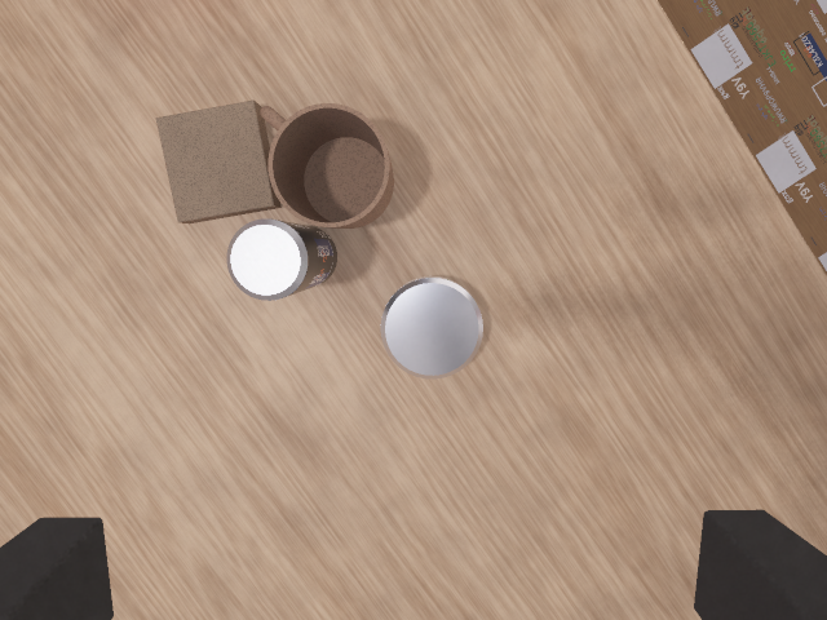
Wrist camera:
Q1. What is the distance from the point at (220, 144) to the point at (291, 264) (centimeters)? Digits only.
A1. 16.5

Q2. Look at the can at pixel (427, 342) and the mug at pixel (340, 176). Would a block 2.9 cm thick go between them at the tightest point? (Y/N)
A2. Y

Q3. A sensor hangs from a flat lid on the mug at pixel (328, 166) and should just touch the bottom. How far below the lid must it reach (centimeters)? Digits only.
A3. 9.3

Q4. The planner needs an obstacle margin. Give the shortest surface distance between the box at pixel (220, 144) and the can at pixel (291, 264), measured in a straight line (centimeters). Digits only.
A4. 2.1

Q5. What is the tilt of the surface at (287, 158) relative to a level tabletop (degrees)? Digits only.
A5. 89

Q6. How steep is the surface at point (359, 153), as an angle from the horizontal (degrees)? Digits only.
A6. 0

